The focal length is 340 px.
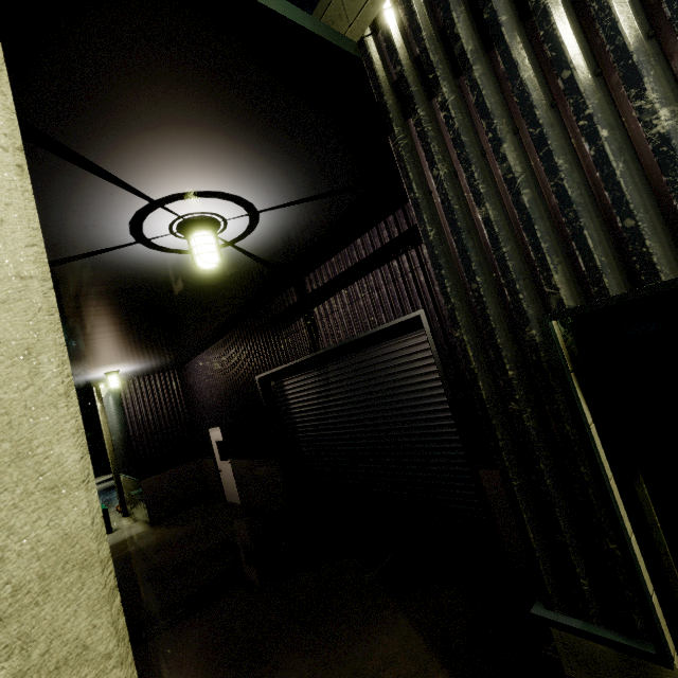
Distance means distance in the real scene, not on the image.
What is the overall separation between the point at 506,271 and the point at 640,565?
55.5 inches

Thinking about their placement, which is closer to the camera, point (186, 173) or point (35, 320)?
point (35, 320)

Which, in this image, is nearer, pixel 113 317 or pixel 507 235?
pixel 507 235

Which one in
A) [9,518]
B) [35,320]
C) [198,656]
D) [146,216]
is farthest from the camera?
[198,656]

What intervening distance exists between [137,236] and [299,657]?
16.5ft

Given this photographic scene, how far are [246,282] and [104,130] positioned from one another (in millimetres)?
3443

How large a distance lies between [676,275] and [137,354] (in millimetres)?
9404

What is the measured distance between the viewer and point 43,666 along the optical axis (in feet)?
2.34

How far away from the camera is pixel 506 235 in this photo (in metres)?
1.66

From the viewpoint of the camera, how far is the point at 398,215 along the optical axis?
4.48m

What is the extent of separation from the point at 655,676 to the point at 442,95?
9.51 ft

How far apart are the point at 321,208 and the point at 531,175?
2633 mm

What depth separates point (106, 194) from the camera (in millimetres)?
2629

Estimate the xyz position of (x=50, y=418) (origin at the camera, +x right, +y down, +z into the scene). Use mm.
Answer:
(-696, 193, 818)

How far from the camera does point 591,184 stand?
1386mm

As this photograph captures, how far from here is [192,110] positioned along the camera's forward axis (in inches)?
83.8

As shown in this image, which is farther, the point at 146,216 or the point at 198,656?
the point at 198,656

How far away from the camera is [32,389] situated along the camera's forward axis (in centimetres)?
81

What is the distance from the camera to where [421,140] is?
75.3 inches

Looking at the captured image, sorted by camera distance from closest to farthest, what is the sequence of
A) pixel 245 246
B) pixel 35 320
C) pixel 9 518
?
pixel 9 518
pixel 35 320
pixel 245 246

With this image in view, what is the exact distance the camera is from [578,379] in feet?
5.16

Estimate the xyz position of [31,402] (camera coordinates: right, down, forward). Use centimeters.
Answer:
(-73, 15, 80)

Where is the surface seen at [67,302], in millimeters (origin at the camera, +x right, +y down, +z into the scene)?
(-3454, -465, 4309)
